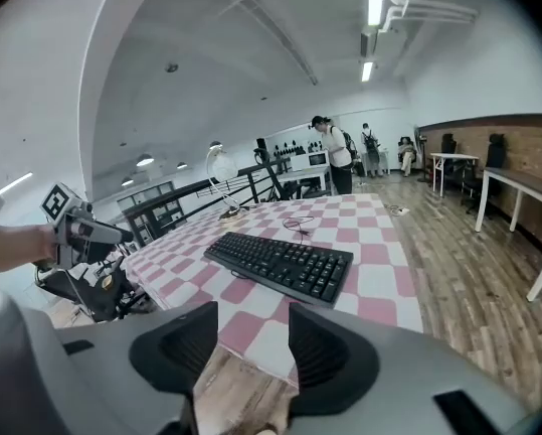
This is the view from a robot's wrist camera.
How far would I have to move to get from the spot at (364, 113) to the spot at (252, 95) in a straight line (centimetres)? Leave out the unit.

387.3

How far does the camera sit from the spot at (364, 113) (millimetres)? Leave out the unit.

4497

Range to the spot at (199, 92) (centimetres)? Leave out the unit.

338.5

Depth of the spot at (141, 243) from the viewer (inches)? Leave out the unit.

35.3

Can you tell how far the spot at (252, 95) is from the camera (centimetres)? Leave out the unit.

440.8

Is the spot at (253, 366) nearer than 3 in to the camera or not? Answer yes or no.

No.

